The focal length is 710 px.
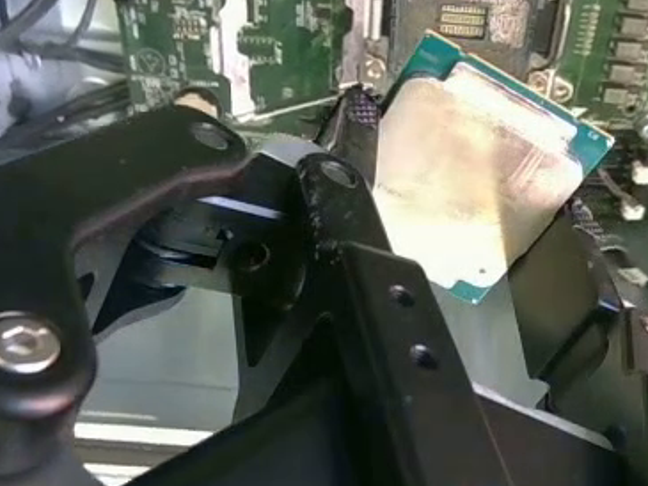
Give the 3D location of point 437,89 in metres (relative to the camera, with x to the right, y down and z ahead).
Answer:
(0.021, -0.029, 0.130)

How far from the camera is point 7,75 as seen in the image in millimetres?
343

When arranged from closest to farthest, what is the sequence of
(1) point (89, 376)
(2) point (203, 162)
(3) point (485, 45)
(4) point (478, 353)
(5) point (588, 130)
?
1. (1) point (89, 376)
2. (2) point (203, 162)
3. (5) point (588, 130)
4. (4) point (478, 353)
5. (3) point (485, 45)

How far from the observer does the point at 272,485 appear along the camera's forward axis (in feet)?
0.215

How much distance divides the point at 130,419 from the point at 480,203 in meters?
0.139

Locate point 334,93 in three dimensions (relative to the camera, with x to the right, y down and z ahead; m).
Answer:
(0.005, -0.066, 0.310)

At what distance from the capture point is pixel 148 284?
10.4cm

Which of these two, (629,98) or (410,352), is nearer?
(410,352)

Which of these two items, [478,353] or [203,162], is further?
[478,353]

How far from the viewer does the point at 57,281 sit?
7.2cm

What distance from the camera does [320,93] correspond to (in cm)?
31.1

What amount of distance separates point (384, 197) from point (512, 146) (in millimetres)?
28

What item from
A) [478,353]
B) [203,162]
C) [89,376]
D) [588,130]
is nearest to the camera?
[89,376]

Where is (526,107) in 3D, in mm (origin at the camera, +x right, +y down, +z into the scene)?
(39, -26, 132)

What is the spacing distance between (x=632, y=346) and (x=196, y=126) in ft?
0.243

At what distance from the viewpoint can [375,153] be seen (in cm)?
12.8

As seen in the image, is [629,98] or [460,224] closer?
[460,224]

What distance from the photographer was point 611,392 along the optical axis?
10.1 centimetres

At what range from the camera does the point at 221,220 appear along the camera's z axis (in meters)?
0.104

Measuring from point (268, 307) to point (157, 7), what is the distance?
0.224 meters

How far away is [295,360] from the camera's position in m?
0.094

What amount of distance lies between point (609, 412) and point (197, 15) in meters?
0.251

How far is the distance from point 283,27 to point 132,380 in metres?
0.152
